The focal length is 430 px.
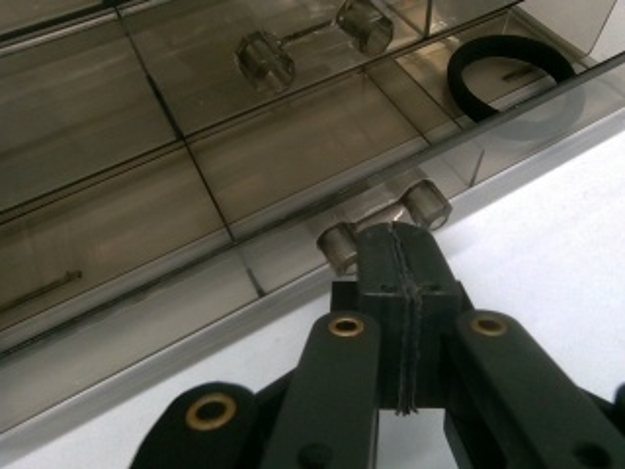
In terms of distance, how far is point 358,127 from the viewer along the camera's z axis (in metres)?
0.150

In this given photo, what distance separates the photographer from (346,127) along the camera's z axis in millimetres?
151

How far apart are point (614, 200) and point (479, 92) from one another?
0.194 feet

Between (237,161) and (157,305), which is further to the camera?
(237,161)

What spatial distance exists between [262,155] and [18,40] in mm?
80

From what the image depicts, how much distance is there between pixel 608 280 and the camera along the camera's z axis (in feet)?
0.377

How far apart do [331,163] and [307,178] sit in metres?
0.010

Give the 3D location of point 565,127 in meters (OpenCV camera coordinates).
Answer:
(0.082, -0.034, 0.130)

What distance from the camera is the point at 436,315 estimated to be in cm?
7.0

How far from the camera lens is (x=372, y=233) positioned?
0.300 feet

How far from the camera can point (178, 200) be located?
143 mm

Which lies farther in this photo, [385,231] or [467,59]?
[467,59]

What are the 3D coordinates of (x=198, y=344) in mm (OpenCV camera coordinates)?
(-31, 30, 119)

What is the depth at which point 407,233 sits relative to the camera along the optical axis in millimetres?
91

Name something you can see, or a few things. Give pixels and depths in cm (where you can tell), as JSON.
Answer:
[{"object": "thin metal pin", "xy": [34, 294], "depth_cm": 13.2}, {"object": "black ring", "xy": [512, 75]}]

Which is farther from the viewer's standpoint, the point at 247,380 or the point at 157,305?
the point at 247,380

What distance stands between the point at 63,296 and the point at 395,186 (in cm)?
10.2

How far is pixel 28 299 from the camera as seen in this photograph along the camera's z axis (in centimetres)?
13.1
